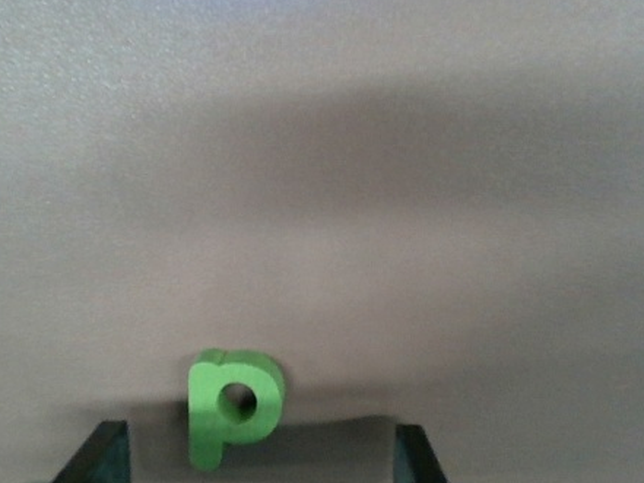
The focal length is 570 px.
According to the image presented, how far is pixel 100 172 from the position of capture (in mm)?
139

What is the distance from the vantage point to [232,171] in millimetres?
139

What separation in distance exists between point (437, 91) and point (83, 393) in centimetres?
12.3

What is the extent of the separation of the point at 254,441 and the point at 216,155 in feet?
0.26

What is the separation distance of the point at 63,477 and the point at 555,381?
125 mm

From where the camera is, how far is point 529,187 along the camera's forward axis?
0.461 feet

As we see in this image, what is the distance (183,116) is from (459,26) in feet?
0.22

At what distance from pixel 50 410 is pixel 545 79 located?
15.6 centimetres

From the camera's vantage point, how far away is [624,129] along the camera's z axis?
137mm

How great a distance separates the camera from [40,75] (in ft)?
0.44

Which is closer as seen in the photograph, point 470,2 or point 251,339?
point 470,2

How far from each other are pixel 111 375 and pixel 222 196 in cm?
6.0

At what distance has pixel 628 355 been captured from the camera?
0.499ft

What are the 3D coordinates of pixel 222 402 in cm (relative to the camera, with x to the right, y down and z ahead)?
(-2.7, 4.3, 15.0)

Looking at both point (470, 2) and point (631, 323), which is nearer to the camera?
point (470, 2)

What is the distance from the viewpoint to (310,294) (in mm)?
147

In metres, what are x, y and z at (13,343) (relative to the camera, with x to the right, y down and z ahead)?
(-0.084, 0.028, 0.150)

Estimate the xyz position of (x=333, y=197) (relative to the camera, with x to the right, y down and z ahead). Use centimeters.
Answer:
(0.3, -1.1, 14.1)

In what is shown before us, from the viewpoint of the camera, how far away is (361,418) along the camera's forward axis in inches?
6.16

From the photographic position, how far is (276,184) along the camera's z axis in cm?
14.0
